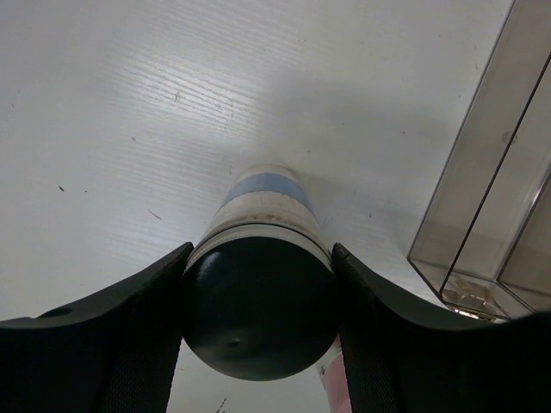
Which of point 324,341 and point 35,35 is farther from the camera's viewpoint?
point 35,35

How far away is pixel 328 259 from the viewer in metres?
0.12

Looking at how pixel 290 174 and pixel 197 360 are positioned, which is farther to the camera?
pixel 197 360

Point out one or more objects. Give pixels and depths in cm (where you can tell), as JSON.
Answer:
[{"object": "clear rack", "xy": [482, 171]}, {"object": "tall white bottle", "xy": [266, 194], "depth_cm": 15.9}]

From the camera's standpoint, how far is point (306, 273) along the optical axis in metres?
0.11

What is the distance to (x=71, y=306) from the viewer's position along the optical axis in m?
0.08

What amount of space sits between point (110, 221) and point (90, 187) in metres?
0.03

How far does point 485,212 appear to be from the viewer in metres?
0.26

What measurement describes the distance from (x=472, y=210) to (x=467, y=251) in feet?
0.11

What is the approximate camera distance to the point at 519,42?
22.8 cm

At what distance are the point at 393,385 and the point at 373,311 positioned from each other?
0.02m

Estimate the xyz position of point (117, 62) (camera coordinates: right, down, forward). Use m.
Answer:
(-0.109, -0.101, 0.230)

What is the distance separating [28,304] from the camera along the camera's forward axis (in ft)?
0.92

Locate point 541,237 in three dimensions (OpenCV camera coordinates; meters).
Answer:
(0.212, 0.023, 0.266)

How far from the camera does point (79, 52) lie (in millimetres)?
229

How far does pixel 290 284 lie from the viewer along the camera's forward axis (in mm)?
107

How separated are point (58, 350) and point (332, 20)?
237 mm

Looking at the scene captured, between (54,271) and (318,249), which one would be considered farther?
(54,271)
